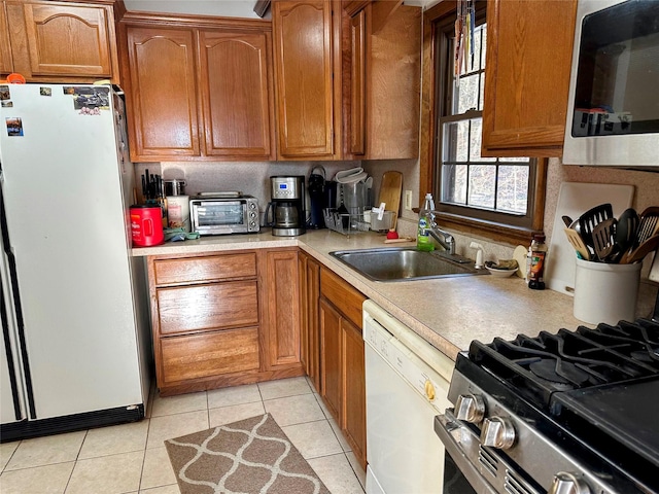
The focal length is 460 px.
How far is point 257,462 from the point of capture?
6.78 feet

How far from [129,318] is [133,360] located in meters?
0.23

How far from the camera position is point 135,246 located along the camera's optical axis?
2.44 metres

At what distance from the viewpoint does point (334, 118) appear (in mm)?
2574

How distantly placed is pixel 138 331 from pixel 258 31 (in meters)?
1.85

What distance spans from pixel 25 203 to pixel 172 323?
0.94 meters

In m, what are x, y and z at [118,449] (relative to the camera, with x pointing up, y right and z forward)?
(-0.97, -1.01, 2.20)

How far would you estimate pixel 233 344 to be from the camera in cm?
271

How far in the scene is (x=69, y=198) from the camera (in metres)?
2.14

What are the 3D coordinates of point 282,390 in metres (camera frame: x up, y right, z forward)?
(-0.86, -0.28, 2.72)

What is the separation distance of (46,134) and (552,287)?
2.21 metres

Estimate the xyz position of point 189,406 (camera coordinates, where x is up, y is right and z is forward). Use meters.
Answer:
(-0.90, -0.79, 2.58)

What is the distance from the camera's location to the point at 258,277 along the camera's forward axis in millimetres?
2674

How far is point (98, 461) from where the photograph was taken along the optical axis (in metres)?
2.10

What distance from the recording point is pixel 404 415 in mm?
1355

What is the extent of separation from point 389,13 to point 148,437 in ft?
7.81

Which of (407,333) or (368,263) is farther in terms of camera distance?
(368,263)

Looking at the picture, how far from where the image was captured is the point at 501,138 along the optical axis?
1379 mm

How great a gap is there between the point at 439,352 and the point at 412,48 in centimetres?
183

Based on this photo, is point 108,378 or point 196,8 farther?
point 196,8

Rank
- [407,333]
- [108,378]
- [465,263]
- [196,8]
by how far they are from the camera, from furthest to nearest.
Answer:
[196,8], [108,378], [465,263], [407,333]

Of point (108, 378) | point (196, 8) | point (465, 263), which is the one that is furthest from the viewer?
point (196, 8)

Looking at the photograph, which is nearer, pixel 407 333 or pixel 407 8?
pixel 407 333
